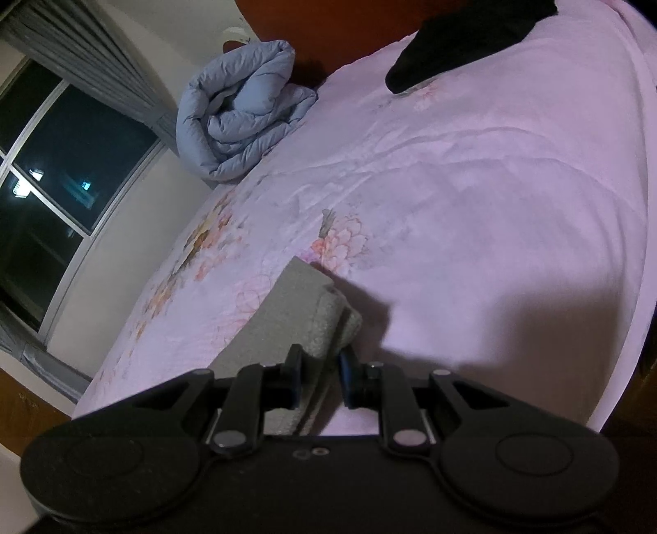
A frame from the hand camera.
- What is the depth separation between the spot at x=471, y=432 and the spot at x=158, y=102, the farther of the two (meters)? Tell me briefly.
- It's 1.347 meters farther away.
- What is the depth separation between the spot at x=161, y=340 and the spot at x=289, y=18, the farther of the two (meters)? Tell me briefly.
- It's 0.198 meters farther away.
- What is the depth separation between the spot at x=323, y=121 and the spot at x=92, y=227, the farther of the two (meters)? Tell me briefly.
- It's 0.898 meters farther away.
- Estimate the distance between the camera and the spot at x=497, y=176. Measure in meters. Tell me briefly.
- Roughly 0.180 meters from the viewpoint.
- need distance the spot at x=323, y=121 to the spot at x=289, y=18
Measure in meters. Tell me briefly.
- That's roughly 0.493 meters.
